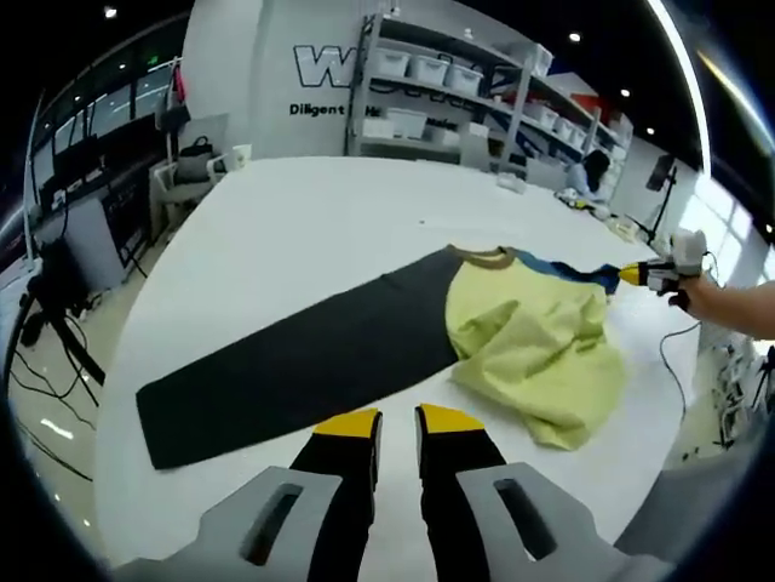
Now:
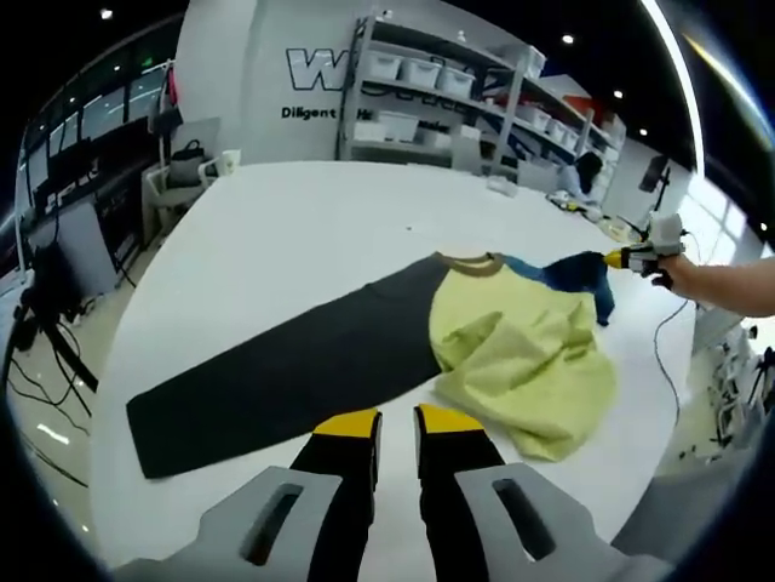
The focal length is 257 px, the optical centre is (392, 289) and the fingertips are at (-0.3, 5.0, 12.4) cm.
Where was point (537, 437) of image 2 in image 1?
[552, 425]
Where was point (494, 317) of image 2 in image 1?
[510, 306]
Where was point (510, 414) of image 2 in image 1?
[527, 401]
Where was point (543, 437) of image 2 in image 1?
[557, 425]
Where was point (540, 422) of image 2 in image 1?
[555, 410]
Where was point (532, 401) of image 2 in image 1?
[547, 390]
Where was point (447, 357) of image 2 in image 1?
[464, 345]
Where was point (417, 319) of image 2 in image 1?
[433, 309]
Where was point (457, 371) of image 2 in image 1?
[474, 358]
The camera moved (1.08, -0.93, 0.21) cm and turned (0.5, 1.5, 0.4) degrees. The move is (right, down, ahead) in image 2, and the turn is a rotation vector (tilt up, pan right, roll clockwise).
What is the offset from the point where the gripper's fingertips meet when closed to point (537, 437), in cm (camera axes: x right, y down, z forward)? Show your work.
Match in image 1: (552, 425)
Lens distortion: too large to triangulate
Estimated depth ≈ 18.2 cm
Right of the camera ≈ 13.5 cm
Down from the camera ≈ 13.8 cm
From the fingertips = (right, down, depth) − fingertips = (13.5, 13.8, 18.2) − (-0.3, 5.0, 12.4) = (13.8, 8.8, 5.8) cm
Between the fingers? no
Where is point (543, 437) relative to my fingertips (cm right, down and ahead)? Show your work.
Match in image 1: (557, 425)
Lens distortion: too large to triangulate
Estimated depth ≈ 18.1 cm
Right of the camera ≈ 14.2 cm
Down from the camera ≈ 13.9 cm
From the fingertips = (right, down, depth) − fingertips = (14.2, 13.9, 18.1) − (-0.3, 5.0, 12.4) = (14.5, 8.9, 5.7) cm
Between the fingers? no
